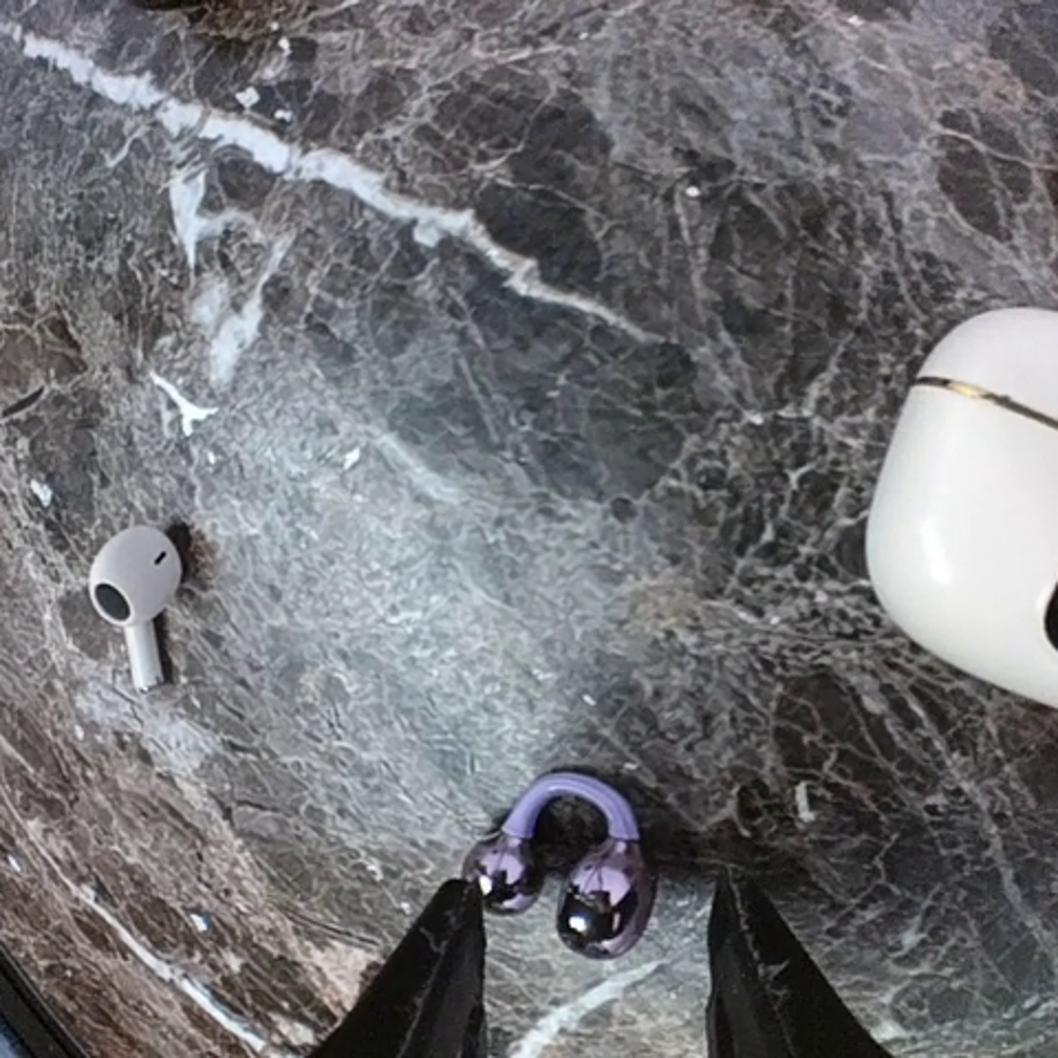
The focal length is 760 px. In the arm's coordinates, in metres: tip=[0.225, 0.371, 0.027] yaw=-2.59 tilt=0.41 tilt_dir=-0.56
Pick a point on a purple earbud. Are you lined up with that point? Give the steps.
Purple earbud: at (607, 902)
Where the gripper would land: (597, 913)
Gap right in the image ~ 0.001 m
Gap up in the image ~ 0.002 m
Image right, in the arm's axes = (cos(yaw), sin(yaw)) = (cos(-2.59), sin(-2.59)) = (-0.852, -0.524)
Image up, in the arm's axes = (-sin(yaw), cos(yaw)) = (0.524, -0.852)
Move = gap right * image right + gap up * image up = 0.001 * (-0.852, -0.524) + 0.002 * (0.524, -0.852) = (0.000, -0.002) m
New position = tip + move = (0.225, 0.371) + (0.000, -0.002) = (0.225, 0.369) m
Length of the move = sqrt(0.000**2 + (-0.002)**2) = 0.002 m
Lined up (within 0.02 m)? 0.002 < 0.02, so yes
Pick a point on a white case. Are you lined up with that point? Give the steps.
White case: at (1039, 417)
Where the gripper would land: (597, 913)
Gap right in the image ~ 0.050 m
Gap up in the image ~ 0.066 m
Image right, in the arm's axes = (cos(yaw), sin(yaw)) = (cos(-2.59), sin(-2.59)) = (-0.852, -0.524)
Image up, in the arm's axes = (-sin(yaw), cos(yaw)) = (0.524, -0.852)
Move = gap right * image right + gap up * image up = 0.050 * (-0.852, -0.524) + 0.066 * (0.524, -0.852) = (-0.008, -0.082) m
New position = tip + move = (0.225, 0.371) + (-0.008, -0.082) = (0.217, 0.289) m
Length of the move = sqrt((-0.008)**2 + (-0.082)**2) = 0.082 m
Lined up (within 0.02 m)? 0.082 >= 0.02, so no
